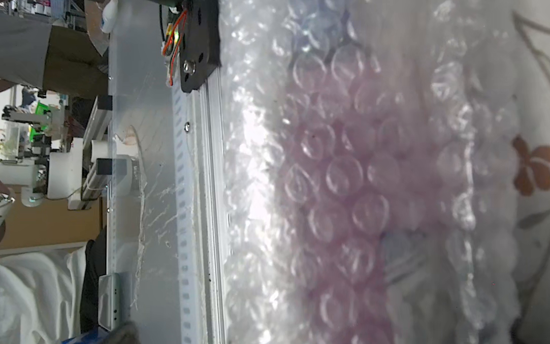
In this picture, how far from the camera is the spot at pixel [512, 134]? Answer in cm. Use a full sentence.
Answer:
The spot at pixel [512, 134] sits 8.4 cm from the camera.
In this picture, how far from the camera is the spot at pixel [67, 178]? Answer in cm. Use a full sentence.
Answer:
The spot at pixel [67, 178] sits 97.9 cm from the camera.
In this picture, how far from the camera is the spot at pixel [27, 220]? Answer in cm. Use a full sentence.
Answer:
The spot at pixel [27, 220] sits 103.7 cm from the camera.
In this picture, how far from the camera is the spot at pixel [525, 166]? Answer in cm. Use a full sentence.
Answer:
The spot at pixel [525, 166] sits 9.0 cm from the camera.
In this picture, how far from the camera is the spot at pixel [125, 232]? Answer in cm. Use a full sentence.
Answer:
The spot at pixel [125, 232] sits 57.3 cm from the camera.
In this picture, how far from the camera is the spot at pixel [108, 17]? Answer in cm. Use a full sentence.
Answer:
The spot at pixel [108, 17] sits 71.7 cm from the camera.
